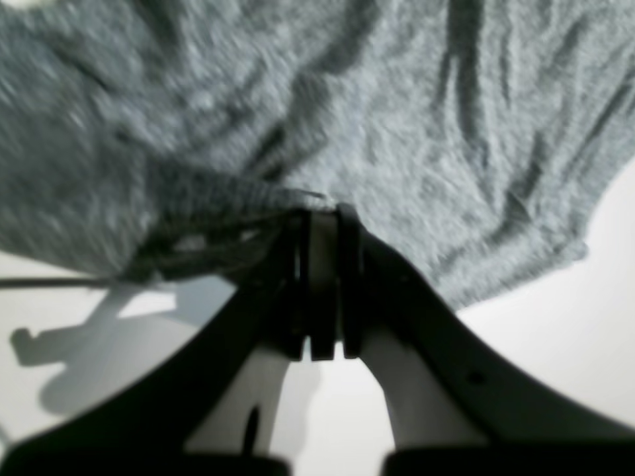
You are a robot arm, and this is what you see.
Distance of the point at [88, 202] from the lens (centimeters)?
12.0 cm.

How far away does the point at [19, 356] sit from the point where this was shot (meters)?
0.129 m.

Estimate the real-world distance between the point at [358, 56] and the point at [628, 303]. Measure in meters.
0.312 m.

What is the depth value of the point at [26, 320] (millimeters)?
128 mm.

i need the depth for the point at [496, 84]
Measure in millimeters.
199 mm.

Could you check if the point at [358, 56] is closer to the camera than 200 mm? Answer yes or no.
Yes.

